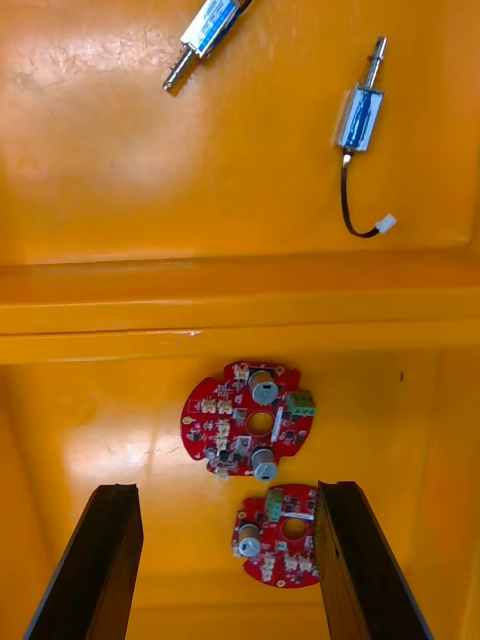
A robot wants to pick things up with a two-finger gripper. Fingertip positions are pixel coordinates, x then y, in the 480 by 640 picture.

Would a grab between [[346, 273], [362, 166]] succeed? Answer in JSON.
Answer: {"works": false, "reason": "blocked"}

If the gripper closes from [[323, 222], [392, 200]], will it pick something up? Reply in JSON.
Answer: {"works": true}

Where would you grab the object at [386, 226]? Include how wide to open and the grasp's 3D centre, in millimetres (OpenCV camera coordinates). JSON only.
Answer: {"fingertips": [[308, 224], [411, 211]], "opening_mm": 56, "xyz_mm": [70, -50, 213]}

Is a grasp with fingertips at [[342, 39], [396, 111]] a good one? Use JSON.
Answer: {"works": false, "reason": "slips"}

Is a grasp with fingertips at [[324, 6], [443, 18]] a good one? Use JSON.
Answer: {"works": false, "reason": "misses"}

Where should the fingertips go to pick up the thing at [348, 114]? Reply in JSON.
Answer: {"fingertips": [[324, 104], [391, 121]]}

